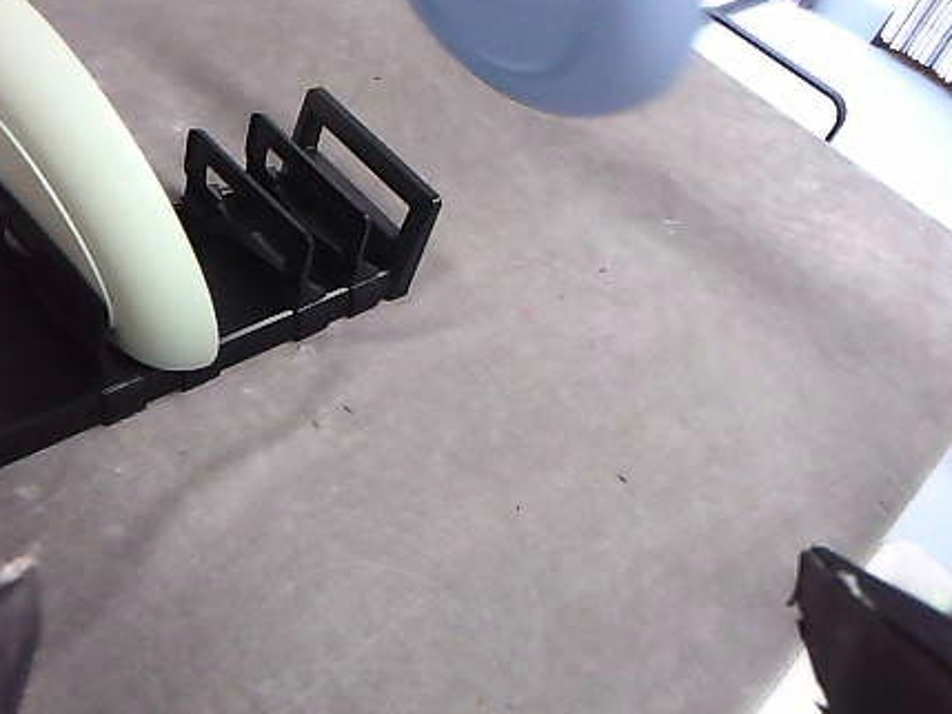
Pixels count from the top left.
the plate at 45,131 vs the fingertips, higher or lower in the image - higher
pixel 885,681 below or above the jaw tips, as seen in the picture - below
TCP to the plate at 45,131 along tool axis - 282 mm
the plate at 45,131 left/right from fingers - left: 143 mm
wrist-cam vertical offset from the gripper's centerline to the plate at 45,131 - up: 12 mm
